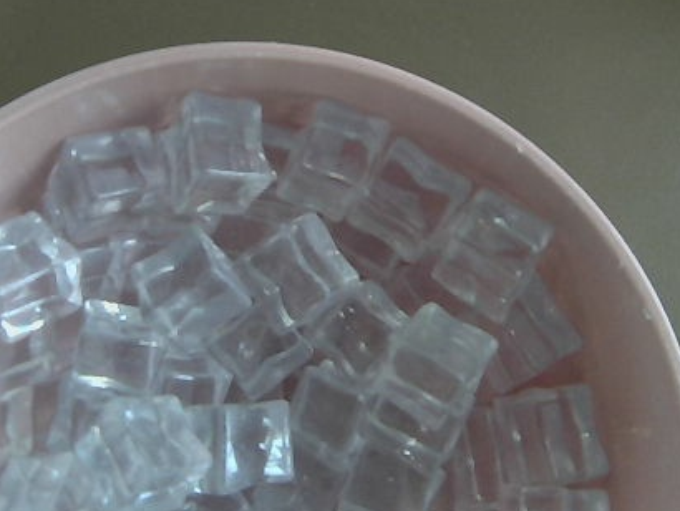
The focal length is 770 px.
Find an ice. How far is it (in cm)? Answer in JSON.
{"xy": [412, 196], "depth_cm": 20.8}
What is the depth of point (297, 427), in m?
0.221
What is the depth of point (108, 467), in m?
0.197
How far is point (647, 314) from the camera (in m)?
0.171
